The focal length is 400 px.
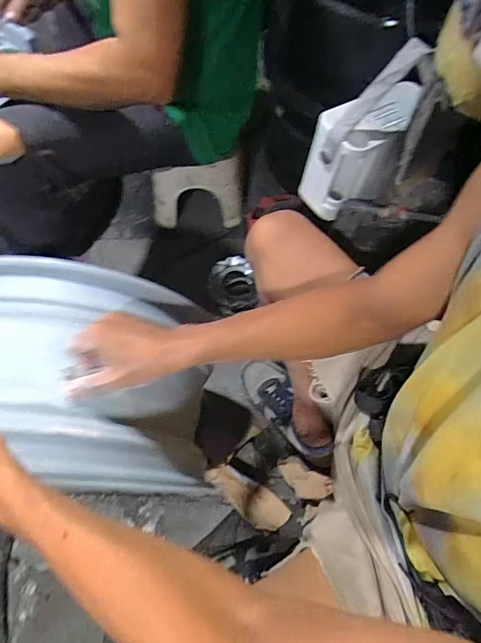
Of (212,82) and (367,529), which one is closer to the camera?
(367,529)

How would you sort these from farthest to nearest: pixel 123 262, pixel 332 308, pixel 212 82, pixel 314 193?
pixel 123 262 → pixel 212 82 → pixel 314 193 → pixel 332 308

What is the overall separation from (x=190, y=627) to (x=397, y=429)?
25.3 centimetres

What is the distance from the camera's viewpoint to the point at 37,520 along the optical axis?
30.6cm

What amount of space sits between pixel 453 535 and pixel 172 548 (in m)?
0.205

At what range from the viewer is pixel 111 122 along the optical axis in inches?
24.10

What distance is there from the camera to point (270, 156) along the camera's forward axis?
1.042 m

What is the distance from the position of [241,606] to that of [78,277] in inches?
15.05

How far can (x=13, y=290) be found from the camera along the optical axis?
1.544 ft

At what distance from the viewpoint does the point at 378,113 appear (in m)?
0.604

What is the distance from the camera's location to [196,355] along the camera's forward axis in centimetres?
41.4

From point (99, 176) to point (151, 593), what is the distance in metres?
0.640

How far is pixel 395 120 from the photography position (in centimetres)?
60.5

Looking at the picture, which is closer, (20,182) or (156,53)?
(156,53)

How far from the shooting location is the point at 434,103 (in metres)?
0.496

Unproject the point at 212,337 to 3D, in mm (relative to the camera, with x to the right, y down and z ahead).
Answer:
(-30, 17, 420)

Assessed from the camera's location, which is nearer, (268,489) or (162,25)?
(162,25)

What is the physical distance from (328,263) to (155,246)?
567 millimetres

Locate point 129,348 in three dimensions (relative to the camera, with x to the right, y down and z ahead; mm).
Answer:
(-114, 28, 405)

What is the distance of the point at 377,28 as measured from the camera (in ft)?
2.299

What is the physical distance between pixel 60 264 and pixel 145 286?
0.103 meters

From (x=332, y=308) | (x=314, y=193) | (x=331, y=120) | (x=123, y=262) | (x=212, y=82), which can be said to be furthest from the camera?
(x=123, y=262)

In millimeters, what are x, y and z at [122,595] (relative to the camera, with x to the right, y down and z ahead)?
(-82, 191, 277)
